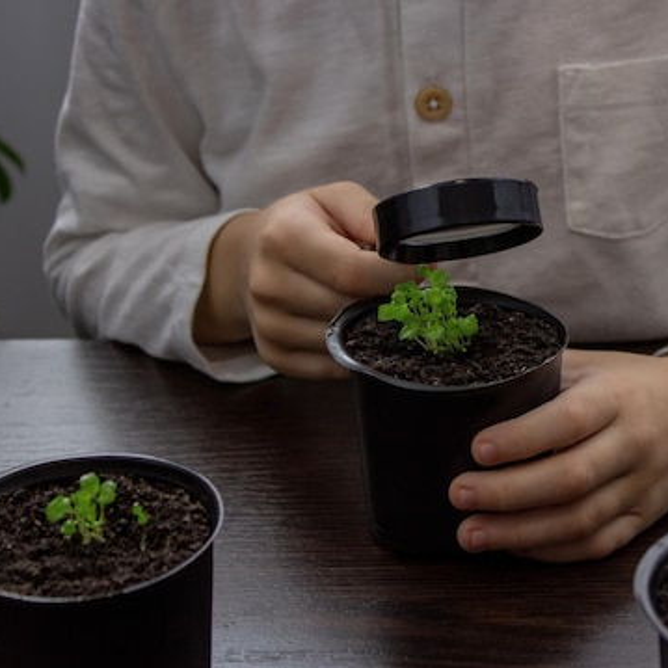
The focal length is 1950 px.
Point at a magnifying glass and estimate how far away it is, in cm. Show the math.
Position in the image: (456, 220)
Endpoints: (378, 231), (538, 207)
Span in pixels = √((538 − 378)² + (231 − 207)²) = 162 px
True span ≈ 6.4 cm
Distance from the camera = focal length × true span ÷ span in pixels = 1950 × 6.4 ÷ 162 = 77.0 cm
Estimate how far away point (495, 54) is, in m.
1.046
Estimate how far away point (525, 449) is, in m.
0.790
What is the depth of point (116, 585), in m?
0.662
